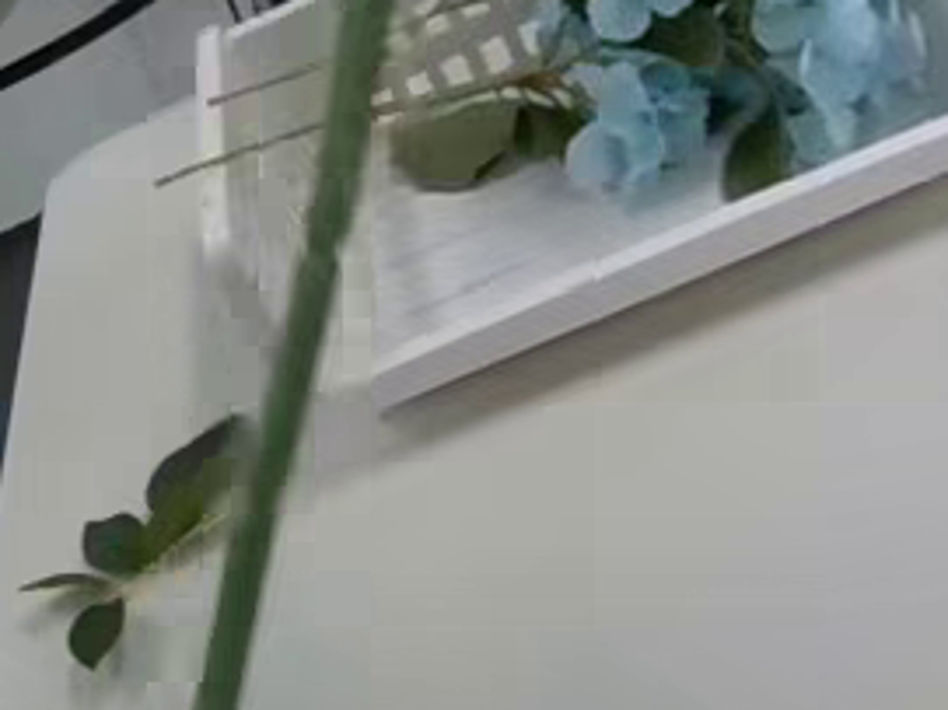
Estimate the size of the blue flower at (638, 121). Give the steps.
Physical size: about 6.6 cm
Edge pixels: (638, 57), (638, 190)
Size in pixels = 190 - 57 = 133 px
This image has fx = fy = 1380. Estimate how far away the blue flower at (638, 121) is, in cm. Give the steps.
Depth = focal length * physical size / size in pixels = 1380 * 6.6 / 133 = 68.5 cm
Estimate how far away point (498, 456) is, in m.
0.609
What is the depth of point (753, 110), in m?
0.683
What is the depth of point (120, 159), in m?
1.029
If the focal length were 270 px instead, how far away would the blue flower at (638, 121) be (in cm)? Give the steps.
Depth = focal length * physical size / size in pixels = 270 * 6.6 / 133 = 13.4 cm
